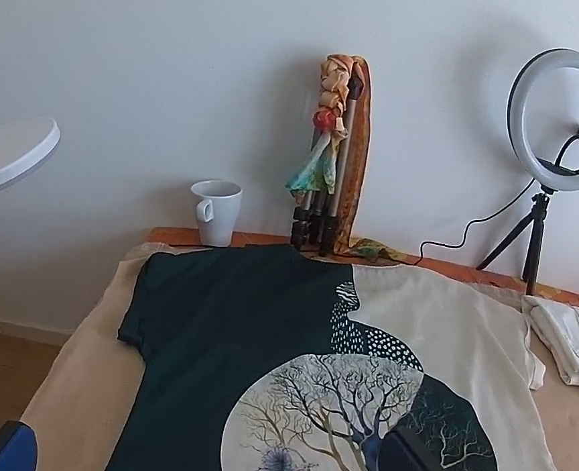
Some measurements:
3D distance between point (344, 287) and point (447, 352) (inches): 7.0
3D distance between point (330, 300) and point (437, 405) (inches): 8.2
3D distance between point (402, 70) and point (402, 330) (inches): 15.9
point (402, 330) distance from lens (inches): 20.6
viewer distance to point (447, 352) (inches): 19.5
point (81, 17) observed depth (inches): 22.1
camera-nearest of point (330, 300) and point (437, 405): point (437, 405)
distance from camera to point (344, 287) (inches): 23.5
